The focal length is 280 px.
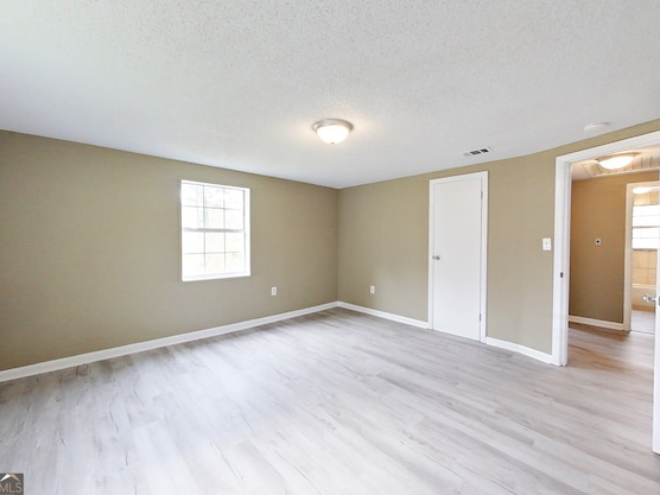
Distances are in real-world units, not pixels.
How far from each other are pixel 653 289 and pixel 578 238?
263 cm

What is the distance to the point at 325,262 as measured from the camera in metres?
5.33

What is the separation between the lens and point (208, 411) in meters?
2.18

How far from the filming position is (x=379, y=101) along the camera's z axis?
2.02m

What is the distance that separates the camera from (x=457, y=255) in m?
3.89

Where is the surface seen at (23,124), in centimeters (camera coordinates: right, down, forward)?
(-266, -107, 242)

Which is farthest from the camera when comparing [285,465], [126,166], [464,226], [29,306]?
[464,226]

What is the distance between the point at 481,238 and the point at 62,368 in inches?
193

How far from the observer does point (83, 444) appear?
1.80 metres

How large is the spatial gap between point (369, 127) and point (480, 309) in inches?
107

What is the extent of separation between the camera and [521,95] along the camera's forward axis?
1927 millimetres

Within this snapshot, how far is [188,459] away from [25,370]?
7.44ft

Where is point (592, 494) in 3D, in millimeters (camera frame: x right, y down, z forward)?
(1340, 1258, 1470)

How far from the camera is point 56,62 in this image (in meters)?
1.57

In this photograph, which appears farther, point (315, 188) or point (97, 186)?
point (315, 188)

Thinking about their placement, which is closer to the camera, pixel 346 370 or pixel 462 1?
pixel 462 1

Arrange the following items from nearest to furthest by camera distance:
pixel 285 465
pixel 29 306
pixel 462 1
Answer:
1. pixel 462 1
2. pixel 285 465
3. pixel 29 306

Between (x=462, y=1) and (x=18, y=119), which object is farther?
(x=18, y=119)

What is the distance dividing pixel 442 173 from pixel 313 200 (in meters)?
2.17

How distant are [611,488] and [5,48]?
3.91m

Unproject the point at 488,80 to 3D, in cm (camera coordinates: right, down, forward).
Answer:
(97, -103, 174)

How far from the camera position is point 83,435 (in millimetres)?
1891

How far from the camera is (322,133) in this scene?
2.42 metres
